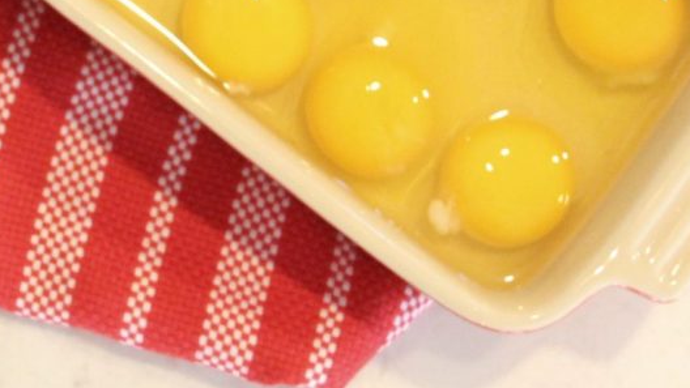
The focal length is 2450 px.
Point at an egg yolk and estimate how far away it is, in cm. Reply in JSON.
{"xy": [370, 113], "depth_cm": 69.6}
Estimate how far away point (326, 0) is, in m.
0.720
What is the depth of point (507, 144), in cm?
70.0
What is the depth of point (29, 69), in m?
0.723
